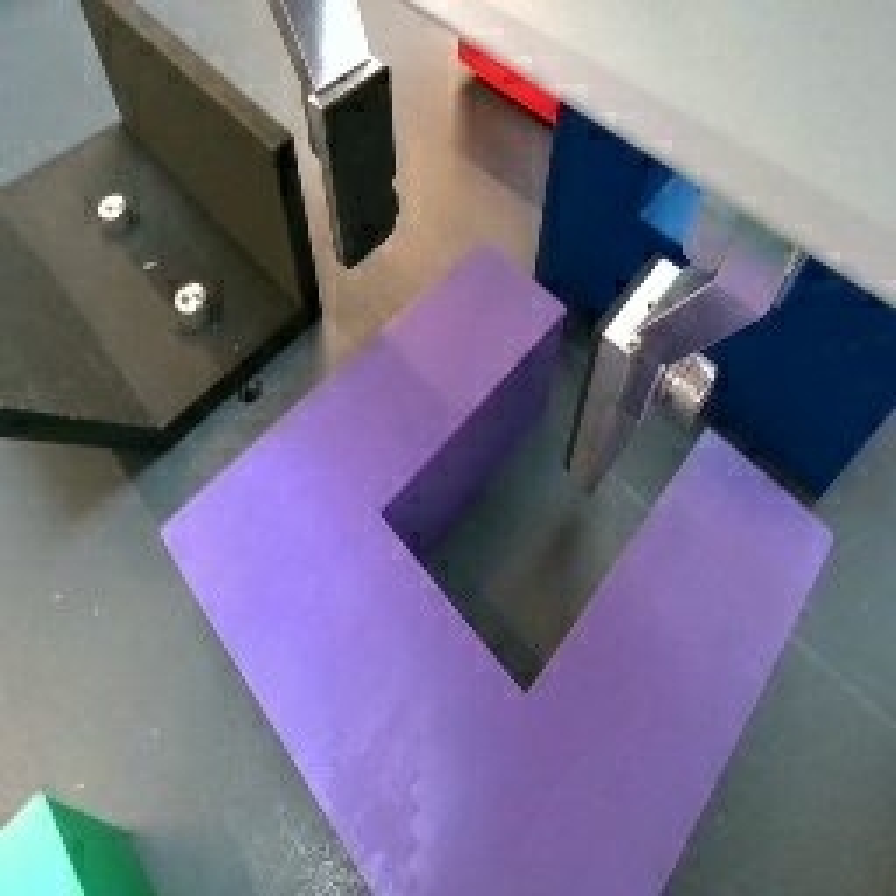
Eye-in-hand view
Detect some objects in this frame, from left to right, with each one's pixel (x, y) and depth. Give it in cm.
- black metal bracket: [155, 264]; 18.2 cm
- purple U-shaped block: [418, 747]; 9.4 cm
- red block: [519, 89]; 23.1 cm
- blue block: [806, 386]; 13.8 cm

